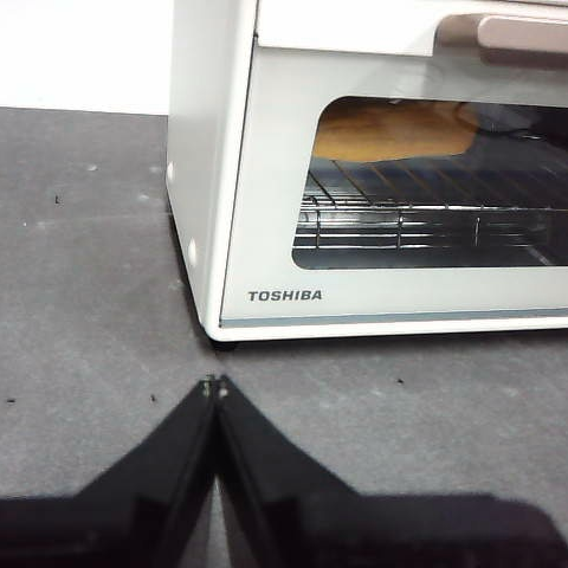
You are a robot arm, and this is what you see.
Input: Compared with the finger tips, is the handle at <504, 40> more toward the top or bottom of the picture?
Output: The handle at <504, 40> is nearer the top of the picture than the finger tips.
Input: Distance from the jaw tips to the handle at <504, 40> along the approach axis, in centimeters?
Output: The handle at <504, 40> is 11.0 centimeters ahead.
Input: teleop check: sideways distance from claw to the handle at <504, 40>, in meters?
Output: 0.104 meters right, more or less.
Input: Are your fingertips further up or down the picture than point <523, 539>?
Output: The fingertips are further up in the picture.
